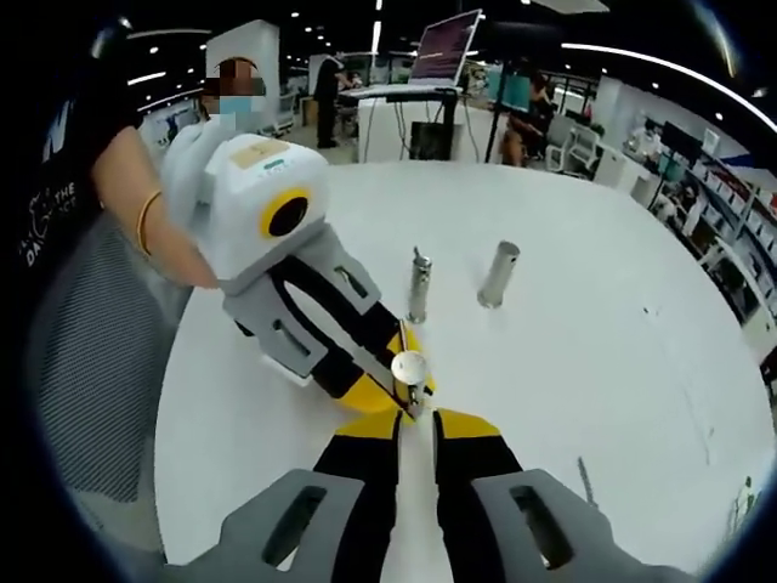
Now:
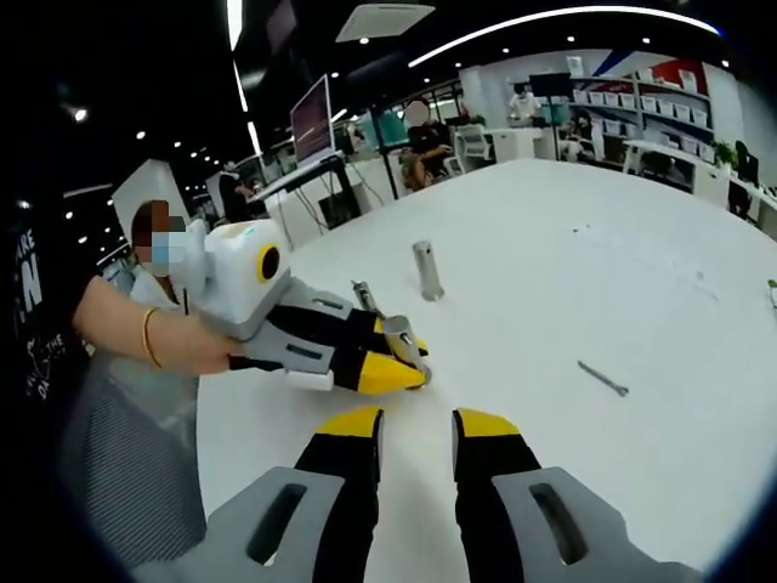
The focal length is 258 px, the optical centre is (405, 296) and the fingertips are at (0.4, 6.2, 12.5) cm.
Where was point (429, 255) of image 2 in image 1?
[511, 264]
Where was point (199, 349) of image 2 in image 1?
[188, 267]
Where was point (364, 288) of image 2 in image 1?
[426, 268]
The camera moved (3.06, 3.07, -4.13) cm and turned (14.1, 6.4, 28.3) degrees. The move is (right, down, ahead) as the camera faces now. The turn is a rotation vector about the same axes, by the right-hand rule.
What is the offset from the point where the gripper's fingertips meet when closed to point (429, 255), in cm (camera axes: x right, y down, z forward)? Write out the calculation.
Match in image 1: (511, 264)
Lens distortion: too large to triangulate
Depth ≈ 25.8 cm
Right of the camera = (x - centre x) · depth / focal length = (429 - 405) · 25.8 / 258 = 2.4 cm
Down from the camera = (y - centre y) · depth / focal length = (255 - 296) · 25.8 / 258 = -4.1 cm
Offset = (right, down, depth) - fingertips = (2.4, -4.1, 25.8) - (0.4, 6.2, 12.5) = (2.0, -10.3, 13.3) cm
Between the fingers? no
